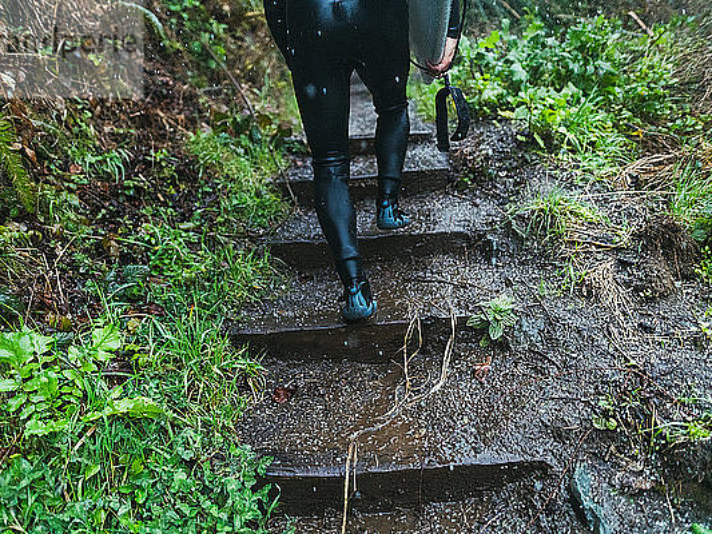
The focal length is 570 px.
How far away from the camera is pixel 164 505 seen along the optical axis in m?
1.98

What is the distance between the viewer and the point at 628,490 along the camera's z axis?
1987 millimetres

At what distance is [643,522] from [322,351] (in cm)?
139

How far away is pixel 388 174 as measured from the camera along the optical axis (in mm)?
2739

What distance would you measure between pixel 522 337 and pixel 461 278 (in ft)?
1.54

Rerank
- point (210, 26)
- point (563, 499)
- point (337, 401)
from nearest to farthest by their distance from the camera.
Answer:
1. point (563, 499)
2. point (337, 401)
3. point (210, 26)

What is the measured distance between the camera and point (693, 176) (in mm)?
3033

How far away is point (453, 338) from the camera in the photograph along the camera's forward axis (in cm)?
261

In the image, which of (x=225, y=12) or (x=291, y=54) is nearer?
(x=291, y=54)

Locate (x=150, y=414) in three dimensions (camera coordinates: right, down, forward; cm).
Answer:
(-76, 55, 209)

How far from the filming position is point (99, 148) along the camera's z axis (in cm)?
333

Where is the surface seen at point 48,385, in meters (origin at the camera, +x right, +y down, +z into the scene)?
(-1.11, 0.43, 2.03)

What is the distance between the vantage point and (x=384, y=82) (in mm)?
2431

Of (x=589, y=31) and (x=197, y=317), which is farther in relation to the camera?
(x=589, y=31)

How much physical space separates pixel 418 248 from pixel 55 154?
2065 millimetres

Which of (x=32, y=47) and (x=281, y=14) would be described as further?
(x=32, y=47)

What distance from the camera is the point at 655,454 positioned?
2.04 meters

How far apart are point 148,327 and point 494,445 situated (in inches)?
59.4

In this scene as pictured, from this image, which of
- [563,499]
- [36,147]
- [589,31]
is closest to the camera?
[563,499]

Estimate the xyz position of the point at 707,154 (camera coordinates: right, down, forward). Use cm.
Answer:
(192, -62, 316)

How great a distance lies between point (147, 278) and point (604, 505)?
2149 millimetres

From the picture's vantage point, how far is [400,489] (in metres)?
2.16

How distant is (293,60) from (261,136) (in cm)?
184
